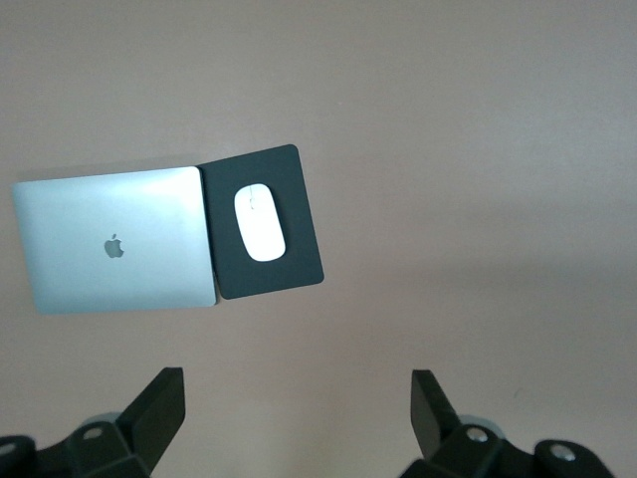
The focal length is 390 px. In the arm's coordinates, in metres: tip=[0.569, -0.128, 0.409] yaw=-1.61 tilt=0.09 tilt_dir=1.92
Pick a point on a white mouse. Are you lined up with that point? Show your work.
White mouse: at (255, 208)
Where the gripper would land: (337, 251)
Offset right in the image ≈ -0.116 m
Offset up in the image ≈ 0.067 m
Image right, in the arm's axes = (cos(yaw), sin(yaw)) = (cos(-1.61), sin(-1.61)) = (-0.039, -0.999)
Image up, in the arm's axes = (-sin(yaw), cos(yaw)) = (0.999, -0.039)
Move = offset right × image right + offset up × image up = -0.116 × (-0.039, -0.999) + 0.067 × (0.999, -0.039) = (0.071, 0.113) m
Goal = tip + move = (0.569, -0.128) + (0.071, 0.113) = (0.640, -0.015) m
Distance to move = √(0.071² + 0.113²) = 0.133 m
Lined up (within 0.02 m)? 0.133 ≥ 0.02, so no
